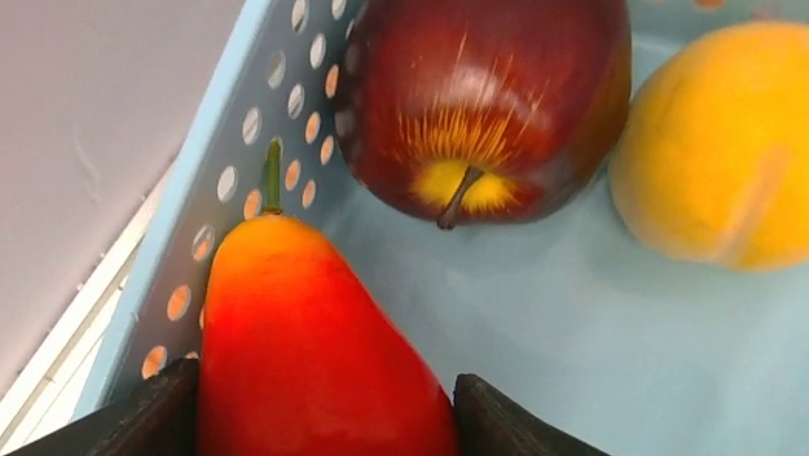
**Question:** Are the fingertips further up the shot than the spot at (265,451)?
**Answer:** Yes.

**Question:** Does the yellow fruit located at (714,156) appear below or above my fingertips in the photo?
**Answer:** Above.

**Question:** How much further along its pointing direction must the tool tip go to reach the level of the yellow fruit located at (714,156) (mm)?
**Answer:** Approx. 29 millimeters.

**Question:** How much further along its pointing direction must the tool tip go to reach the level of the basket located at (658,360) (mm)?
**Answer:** Approx. 24 millimeters.

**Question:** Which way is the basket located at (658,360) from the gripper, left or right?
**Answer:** Right.

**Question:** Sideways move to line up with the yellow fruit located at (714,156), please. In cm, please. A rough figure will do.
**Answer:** 8 centimeters right.

